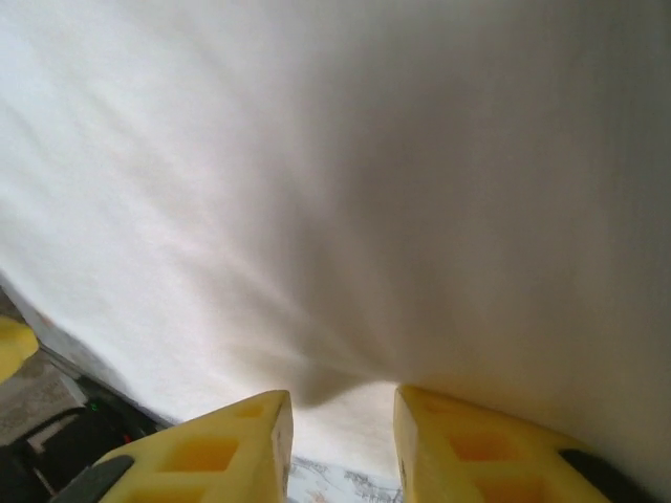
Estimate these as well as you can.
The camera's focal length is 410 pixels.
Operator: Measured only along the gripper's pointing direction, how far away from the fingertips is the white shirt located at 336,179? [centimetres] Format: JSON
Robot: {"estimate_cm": 1.1}
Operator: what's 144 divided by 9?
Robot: 144 divided by 9 is 16.
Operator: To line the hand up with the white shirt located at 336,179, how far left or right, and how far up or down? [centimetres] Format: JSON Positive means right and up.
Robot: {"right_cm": -0.2, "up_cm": 5.0}
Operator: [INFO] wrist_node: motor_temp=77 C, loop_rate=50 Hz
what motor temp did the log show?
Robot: The log shows a motor temp of 77 C.
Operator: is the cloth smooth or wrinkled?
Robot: Wrinkled
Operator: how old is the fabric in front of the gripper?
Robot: Can't tell from a photo
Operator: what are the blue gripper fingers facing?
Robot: The gripper fingers are yellow, not blue, and they're facing a pale cloth.
